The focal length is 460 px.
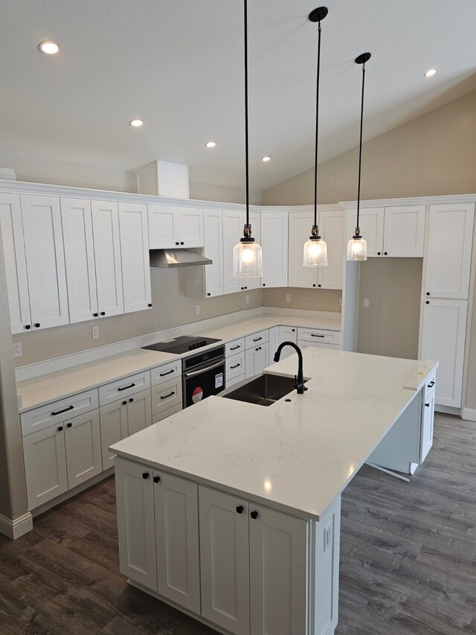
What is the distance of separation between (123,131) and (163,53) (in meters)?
1.03

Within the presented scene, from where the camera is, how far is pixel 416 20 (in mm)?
3338

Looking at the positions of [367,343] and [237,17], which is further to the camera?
[367,343]

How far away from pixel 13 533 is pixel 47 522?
0.25m

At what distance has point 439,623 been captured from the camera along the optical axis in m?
2.44

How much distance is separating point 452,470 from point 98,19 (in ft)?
14.2

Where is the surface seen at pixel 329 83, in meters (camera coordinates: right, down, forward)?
(0.80, -2.06, 4.03)

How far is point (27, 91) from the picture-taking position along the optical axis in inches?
115

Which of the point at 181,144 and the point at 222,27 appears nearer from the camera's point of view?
the point at 222,27

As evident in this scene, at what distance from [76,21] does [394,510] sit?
12.6 feet

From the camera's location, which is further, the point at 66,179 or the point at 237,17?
the point at 66,179

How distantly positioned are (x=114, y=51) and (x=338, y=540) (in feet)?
9.82

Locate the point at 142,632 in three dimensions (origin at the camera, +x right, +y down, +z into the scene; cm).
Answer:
(-50, 165, 240)

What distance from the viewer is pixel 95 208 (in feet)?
12.7

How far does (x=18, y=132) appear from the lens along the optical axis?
3.35 m

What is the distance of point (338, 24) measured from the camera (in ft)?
10.5

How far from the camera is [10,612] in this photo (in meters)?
2.54

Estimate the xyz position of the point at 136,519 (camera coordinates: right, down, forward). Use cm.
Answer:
(-55, 109, 248)

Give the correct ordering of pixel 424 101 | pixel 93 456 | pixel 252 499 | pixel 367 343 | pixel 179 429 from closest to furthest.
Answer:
pixel 252 499 → pixel 179 429 → pixel 93 456 → pixel 424 101 → pixel 367 343

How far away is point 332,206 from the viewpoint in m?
5.84

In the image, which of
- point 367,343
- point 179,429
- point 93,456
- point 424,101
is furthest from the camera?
point 367,343

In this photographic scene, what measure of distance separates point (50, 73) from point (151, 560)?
2.91 m

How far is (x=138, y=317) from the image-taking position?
4.82m
